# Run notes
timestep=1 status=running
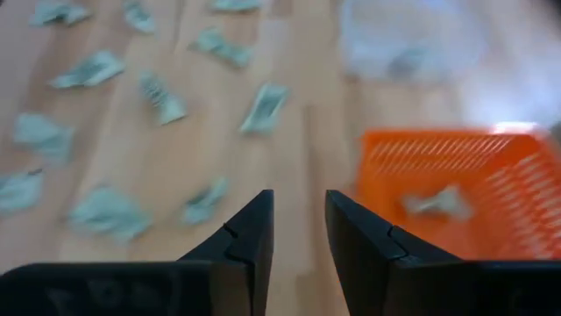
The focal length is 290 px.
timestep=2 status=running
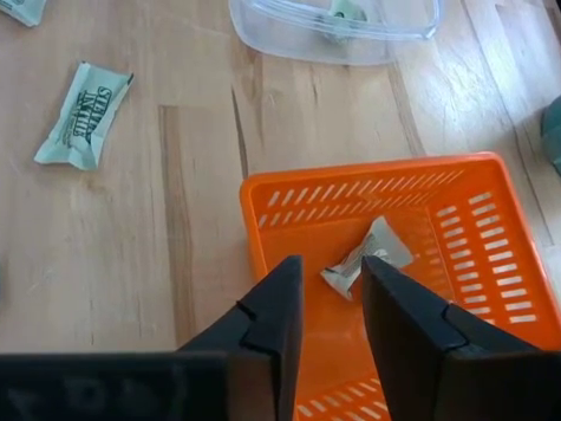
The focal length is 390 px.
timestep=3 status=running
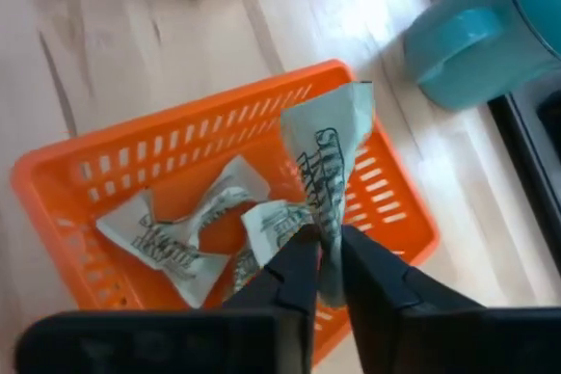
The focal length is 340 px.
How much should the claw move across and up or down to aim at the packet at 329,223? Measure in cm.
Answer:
Left 0.3 centimeters / up 1.1 centimeters
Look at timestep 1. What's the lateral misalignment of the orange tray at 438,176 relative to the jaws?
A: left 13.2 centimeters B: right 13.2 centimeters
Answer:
B: right 13.2 centimeters
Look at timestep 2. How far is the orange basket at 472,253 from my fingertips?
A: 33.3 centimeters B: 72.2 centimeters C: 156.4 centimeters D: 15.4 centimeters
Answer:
D: 15.4 centimeters
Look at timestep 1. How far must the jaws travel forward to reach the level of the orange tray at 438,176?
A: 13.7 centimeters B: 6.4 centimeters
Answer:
A: 13.7 centimeters
